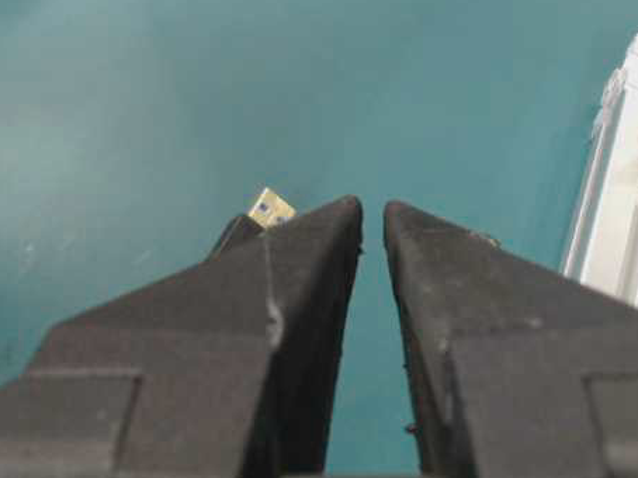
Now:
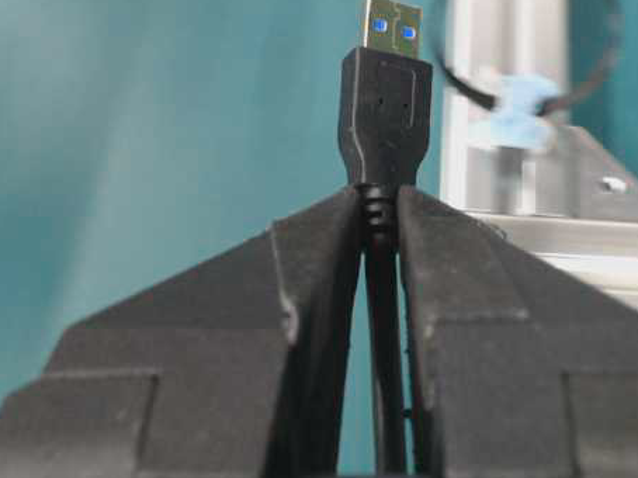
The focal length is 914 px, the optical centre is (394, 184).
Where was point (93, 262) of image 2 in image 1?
out of view
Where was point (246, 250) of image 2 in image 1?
on the gripper
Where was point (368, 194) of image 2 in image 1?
moved
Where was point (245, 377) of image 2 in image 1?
on the gripper
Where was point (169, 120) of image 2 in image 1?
out of view
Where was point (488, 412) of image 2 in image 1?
on the gripper
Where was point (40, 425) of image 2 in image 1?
on the gripper
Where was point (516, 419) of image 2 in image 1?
on the gripper
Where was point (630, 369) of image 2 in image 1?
on the gripper
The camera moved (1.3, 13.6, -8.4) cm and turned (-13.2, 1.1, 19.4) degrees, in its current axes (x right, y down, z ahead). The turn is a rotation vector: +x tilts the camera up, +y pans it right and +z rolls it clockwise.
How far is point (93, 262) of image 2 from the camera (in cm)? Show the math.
Match in image 1: out of view, so can't triangulate
Estimated depth ≈ 23.9 cm
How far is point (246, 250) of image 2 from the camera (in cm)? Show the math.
Match in image 1: it moves with the camera, so can't triangulate
Estimated depth ≈ 10.8 cm
